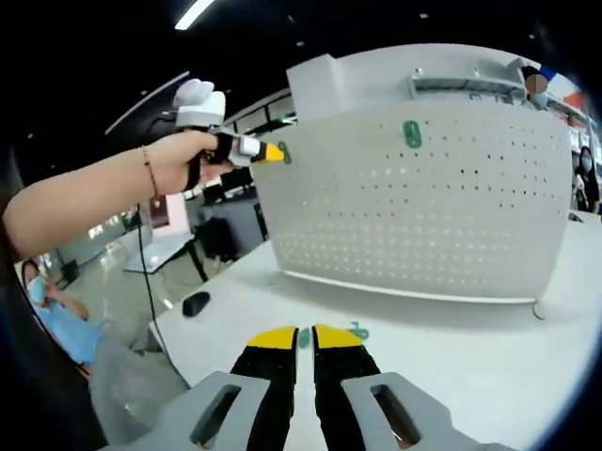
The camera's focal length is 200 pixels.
Along the viewing direction, how far away is pixel (x=435, y=94)? Measure in cm. Leave out the unit. 160.6
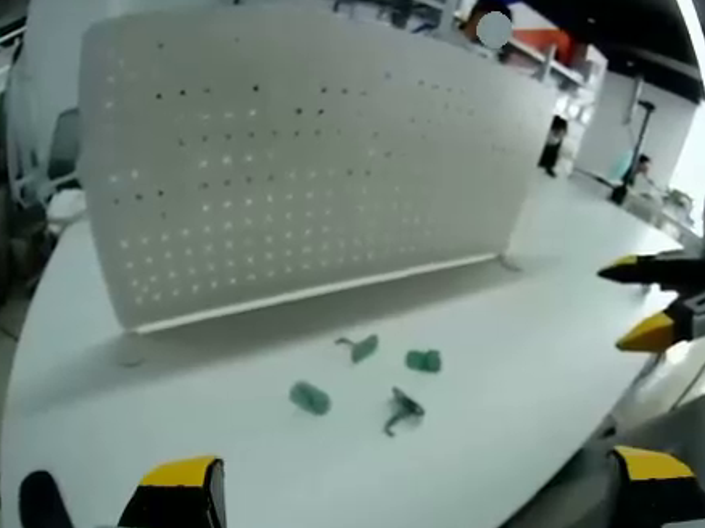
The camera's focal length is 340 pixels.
Along the viewing direction, how far away is pixel (x=179, y=174)? Measure in cm. Leave out the unit. 32.9
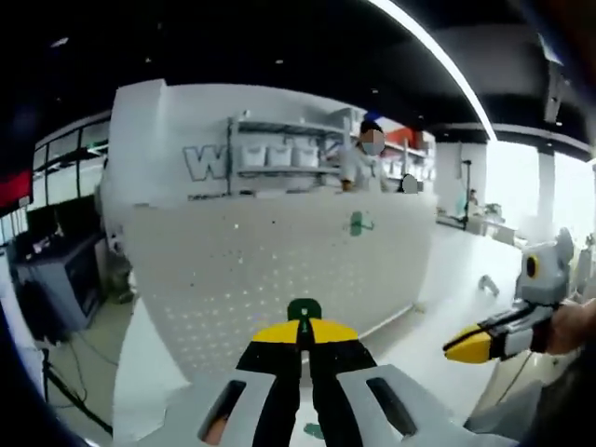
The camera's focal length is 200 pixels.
Along the viewing direction, how far away is pixel (x=176, y=130)? Measure in cm. Leave out the unit. 198.8
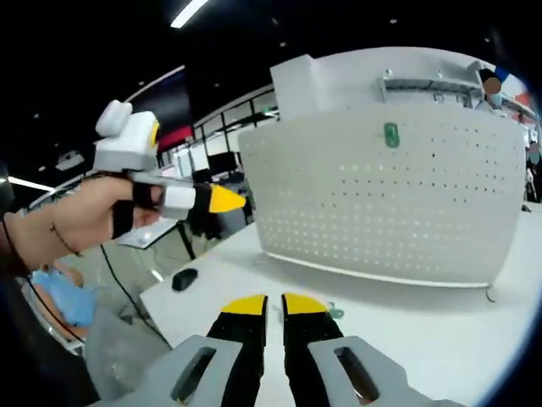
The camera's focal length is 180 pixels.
Along the viewing direction, how far away is pixel (x=405, y=305)? Measure in cm. Leave out the unit. 25.4
